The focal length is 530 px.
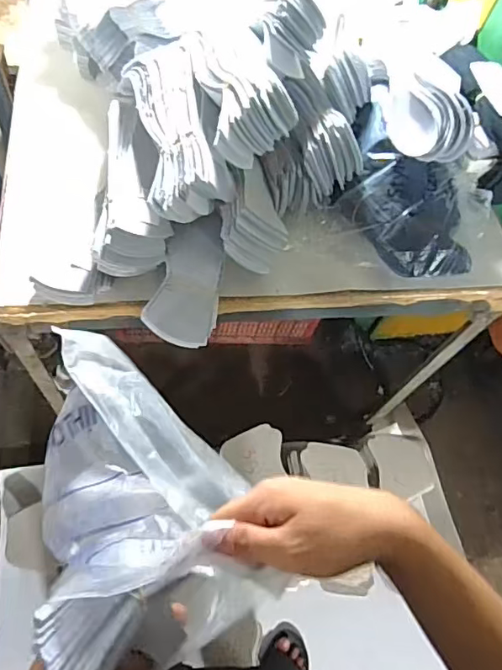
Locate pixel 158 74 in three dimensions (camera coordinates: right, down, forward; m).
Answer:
(-0.113, -0.320, 0.614)

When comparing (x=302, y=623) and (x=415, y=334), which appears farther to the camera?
(x=415, y=334)

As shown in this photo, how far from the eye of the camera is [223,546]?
1.207ft

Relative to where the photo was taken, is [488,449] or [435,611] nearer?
[435,611]

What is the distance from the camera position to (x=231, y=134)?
1.822ft

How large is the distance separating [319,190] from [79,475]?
0.444 m

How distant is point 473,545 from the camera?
155.7 cm

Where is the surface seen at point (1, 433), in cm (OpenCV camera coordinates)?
(-67.5, 26.1, 141.9)

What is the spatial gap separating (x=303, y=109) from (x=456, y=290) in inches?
12.67

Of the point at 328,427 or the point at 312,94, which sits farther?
the point at 328,427

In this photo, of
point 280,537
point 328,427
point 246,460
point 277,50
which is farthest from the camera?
point 328,427

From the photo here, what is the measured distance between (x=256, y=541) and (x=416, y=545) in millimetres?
101

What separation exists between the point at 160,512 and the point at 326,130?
0.471m

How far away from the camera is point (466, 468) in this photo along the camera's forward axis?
5.215 feet

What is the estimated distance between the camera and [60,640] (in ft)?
1.307

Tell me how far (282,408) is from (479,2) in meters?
1.126

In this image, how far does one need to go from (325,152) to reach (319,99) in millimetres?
86

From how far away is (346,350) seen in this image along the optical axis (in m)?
1.643

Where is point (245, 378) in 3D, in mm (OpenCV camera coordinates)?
(-20, 126, 1627)

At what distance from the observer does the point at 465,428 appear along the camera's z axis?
1.598m

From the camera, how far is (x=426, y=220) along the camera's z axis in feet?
2.252

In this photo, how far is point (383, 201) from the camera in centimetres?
67.9

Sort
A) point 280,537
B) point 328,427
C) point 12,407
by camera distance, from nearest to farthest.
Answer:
1. point 280,537
2. point 12,407
3. point 328,427
